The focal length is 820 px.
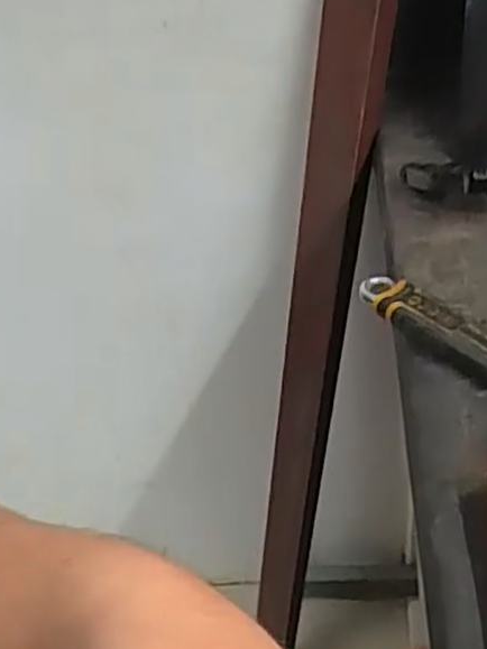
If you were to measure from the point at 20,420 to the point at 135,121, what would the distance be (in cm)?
50.9

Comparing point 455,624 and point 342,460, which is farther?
point 342,460

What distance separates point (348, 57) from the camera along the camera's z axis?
636 mm

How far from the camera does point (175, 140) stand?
74.7 centimetres

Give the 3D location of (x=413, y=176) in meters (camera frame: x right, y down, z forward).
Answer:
(0.122, -0.104, 0.600)

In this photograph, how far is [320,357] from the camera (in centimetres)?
80.6

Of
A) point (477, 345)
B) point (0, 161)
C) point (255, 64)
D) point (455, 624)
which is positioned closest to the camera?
point (455, 624)

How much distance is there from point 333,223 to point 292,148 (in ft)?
0.230

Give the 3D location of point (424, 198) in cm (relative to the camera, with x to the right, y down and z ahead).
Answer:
(12.8, -8.7, 59.0)

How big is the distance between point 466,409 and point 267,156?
1.210 feet

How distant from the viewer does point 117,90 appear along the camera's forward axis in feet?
2.291

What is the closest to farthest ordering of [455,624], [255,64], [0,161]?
[455,624] < [255,64] < [0,161]

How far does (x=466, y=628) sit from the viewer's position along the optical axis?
0.343m

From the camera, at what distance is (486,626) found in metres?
0.339

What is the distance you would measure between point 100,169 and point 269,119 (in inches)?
7.11

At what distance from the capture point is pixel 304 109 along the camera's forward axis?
0.689 m

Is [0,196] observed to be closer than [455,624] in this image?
No

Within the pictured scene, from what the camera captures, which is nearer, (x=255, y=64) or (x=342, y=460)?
(x=255, y=64)

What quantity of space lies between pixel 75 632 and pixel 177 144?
584 mm

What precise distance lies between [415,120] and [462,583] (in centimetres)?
42.7

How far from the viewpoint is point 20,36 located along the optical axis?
2.191ft

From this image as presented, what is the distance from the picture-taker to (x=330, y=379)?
0.816 metres

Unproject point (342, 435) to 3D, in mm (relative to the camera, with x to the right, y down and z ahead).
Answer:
(102, 114, 835)
